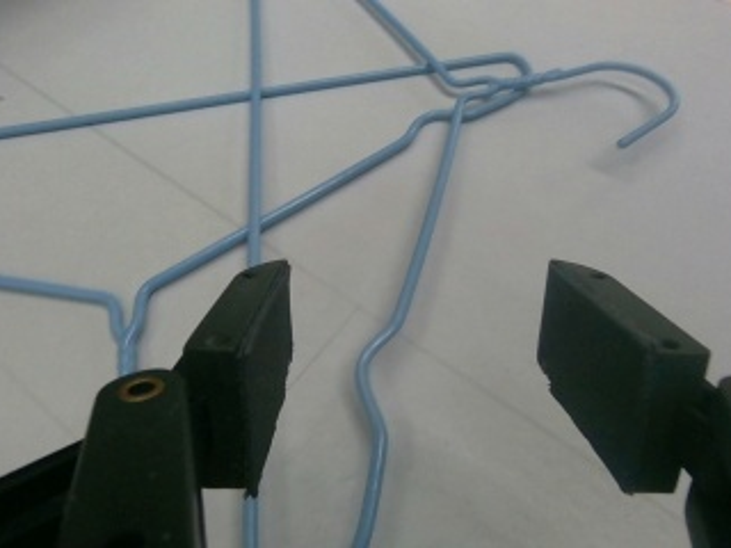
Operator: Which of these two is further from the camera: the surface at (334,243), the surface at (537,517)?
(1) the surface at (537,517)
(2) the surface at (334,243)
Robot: (2)
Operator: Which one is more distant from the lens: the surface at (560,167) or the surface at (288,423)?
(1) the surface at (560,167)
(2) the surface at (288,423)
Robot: (1)
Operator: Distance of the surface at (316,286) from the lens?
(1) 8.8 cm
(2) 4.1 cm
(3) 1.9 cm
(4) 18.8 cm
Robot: (4)
